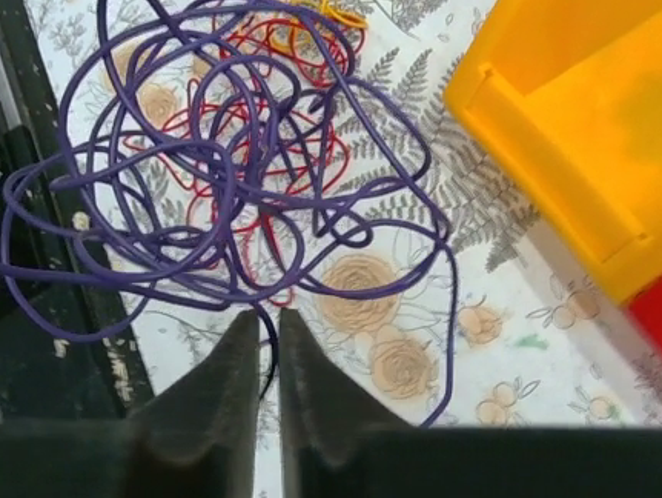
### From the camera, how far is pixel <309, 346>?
114 mm.

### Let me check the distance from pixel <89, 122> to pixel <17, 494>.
381 mm.

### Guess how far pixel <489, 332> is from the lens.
273 mm.

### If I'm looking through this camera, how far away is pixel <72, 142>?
370 mm.

